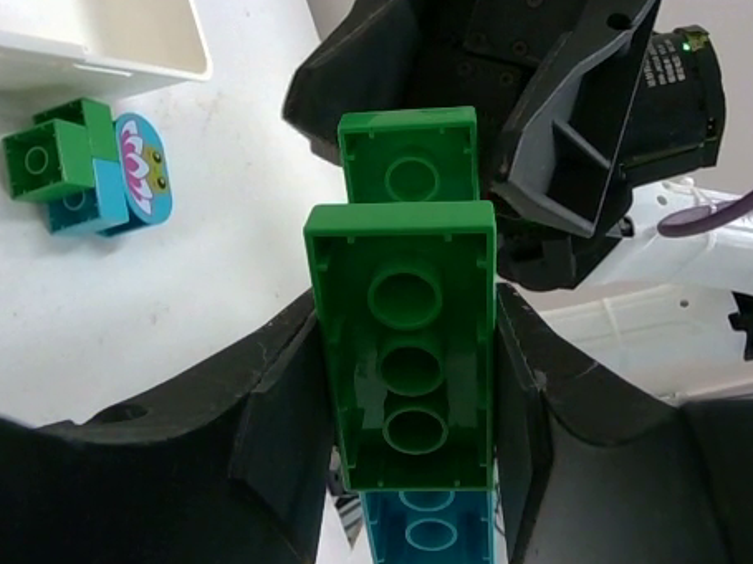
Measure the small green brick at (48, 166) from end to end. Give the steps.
Real span ≈ 3.5 cm
Edge pixels: (41, 124), (55, 199)
Span in the image = √((55 − 41)² + (199 − 124)²) = 76 px
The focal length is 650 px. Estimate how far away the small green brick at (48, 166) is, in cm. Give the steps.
Distance = focal length × real span ÷ span in the image = 650 × 3.5 ÷ 76 = 29.9 cm
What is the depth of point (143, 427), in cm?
6.6
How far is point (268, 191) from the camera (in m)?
0.542
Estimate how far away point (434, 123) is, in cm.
14.4
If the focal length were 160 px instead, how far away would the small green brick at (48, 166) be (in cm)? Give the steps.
Distance = focal length × real span ÷ span in the image = 160 × 3.5 ÷ 76 = 7.4 cm
